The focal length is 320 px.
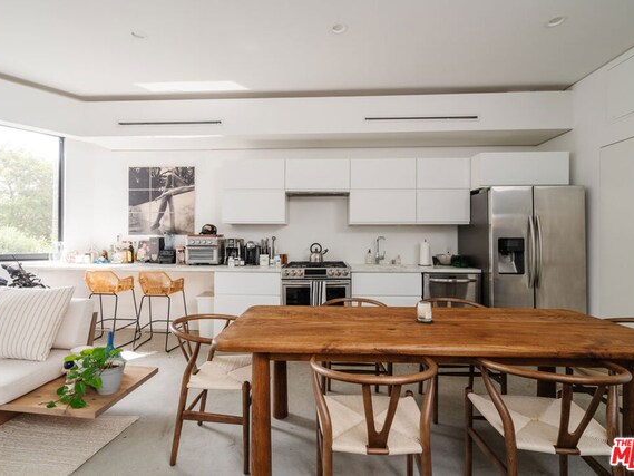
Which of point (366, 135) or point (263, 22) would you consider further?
point (366, 135)

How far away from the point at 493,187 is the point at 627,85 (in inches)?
54.3

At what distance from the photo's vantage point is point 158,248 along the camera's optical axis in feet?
14.4

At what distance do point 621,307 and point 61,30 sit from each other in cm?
560

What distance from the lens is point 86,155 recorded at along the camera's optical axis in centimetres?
446

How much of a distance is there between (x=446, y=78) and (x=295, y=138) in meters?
1.80

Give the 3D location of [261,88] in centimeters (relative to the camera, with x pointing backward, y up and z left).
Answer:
(-373, 173, 65)

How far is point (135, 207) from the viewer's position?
14.8 feet

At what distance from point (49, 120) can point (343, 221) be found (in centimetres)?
378

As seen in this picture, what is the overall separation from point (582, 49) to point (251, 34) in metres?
3.00

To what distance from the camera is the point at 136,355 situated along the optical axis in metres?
3.52

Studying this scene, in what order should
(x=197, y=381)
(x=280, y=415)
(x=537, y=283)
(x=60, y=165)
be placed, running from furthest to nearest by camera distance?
1. (x=60, y=165)
2. (x=537, y=283)
3. (x=280, y=415)
4. (x=197, y=381)

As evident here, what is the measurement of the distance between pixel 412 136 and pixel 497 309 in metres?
2.37

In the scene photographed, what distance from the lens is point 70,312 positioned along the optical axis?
253 centimetres

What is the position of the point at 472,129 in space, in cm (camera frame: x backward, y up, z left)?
(-373, 122, -176)

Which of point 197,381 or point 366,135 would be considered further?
point 366,135

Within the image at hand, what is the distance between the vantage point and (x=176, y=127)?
385 cm

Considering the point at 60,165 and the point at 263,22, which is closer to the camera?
the point at 263,22

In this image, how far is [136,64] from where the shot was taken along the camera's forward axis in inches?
126

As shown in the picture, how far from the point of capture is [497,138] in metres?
4.05

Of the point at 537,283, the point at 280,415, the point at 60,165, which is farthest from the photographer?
the point at 60,165

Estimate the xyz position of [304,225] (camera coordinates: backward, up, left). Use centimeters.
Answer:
(-444, 17, 17)

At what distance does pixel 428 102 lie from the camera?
3746 mm
